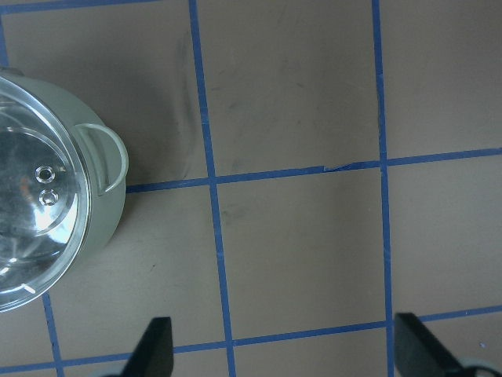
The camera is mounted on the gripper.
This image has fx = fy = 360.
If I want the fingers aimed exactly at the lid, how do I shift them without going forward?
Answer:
10.4 inches left and 1.1 inches up to line up with the lid.
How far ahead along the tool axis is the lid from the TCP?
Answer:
Still 11.1 inches.
